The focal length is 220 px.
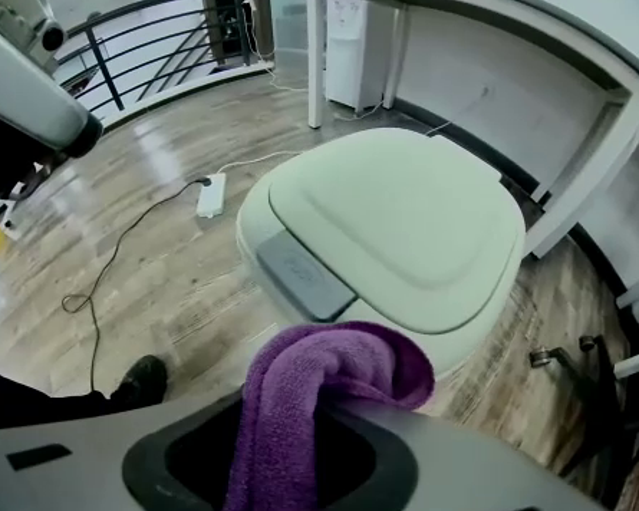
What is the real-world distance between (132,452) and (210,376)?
483 millimetres

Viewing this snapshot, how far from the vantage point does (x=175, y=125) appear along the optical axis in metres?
1.199

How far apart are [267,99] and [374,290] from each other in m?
1.826

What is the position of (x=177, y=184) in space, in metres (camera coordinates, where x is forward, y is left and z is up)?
(0.801, 0.599, 0.328)

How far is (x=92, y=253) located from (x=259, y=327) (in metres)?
0.749

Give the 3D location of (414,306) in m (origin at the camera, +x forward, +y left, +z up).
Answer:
(0.120, -0.054, -0.028)

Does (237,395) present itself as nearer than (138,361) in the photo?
Yes

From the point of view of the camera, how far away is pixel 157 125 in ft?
4.050

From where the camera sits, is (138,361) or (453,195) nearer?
(453,195)

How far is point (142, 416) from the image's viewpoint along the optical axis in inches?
1.72

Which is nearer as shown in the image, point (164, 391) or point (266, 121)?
point (164, 391)

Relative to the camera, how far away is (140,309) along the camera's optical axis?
470 millimetres

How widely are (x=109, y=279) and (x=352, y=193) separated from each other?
2.609ft

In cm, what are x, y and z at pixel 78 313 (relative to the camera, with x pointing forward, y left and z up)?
(42.0, 77.2, -17.0)

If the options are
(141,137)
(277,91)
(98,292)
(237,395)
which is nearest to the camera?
(237,395)

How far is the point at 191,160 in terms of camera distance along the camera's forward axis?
91.5 centimetres

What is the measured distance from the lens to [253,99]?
145.6cm

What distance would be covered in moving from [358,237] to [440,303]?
0.210ft

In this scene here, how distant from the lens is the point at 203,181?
733 mm

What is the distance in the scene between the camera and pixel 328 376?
3.25 inches

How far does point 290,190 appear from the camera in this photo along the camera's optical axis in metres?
0.167

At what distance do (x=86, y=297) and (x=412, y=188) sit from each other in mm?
903

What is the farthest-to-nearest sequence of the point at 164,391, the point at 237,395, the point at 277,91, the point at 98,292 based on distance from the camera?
1. the point at 277,91
2. the point at 98,292
3. the point at 164,391
4. the point at 237,395
